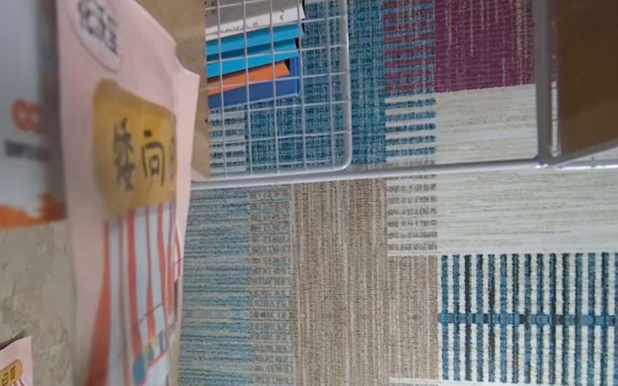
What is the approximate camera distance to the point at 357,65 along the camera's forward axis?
0.673 metres

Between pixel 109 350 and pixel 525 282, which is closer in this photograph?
pixel 109 350

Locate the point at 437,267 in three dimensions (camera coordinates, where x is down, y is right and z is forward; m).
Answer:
(0.098, 0.162, 0.658)

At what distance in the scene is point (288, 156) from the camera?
662 mm

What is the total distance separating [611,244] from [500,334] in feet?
0.531

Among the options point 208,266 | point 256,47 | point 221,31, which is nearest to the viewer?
point 221,31

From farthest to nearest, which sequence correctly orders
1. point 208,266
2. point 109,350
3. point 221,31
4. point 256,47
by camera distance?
point 208,266
point 256,47
point 221,31
point 109,350

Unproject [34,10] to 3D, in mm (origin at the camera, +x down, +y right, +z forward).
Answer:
(-28, -44, 66)

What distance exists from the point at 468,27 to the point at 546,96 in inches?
18.81

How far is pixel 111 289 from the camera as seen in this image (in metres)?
0.087

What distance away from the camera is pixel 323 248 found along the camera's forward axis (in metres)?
0.654

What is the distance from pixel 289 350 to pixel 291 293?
79 millimetres

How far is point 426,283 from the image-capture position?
0.656m

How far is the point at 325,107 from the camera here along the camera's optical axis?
0.667 m

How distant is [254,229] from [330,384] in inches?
9.35

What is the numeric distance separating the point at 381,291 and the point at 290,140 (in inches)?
9.35

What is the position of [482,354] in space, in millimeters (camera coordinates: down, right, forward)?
(206, 219, 653)

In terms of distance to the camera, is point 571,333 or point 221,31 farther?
point 571,333

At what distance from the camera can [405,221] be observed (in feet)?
2.165

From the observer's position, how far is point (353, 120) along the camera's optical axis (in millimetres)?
667

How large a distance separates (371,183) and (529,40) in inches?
9.72

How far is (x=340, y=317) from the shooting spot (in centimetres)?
64.9

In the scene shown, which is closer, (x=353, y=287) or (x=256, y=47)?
(x=256, y=47)
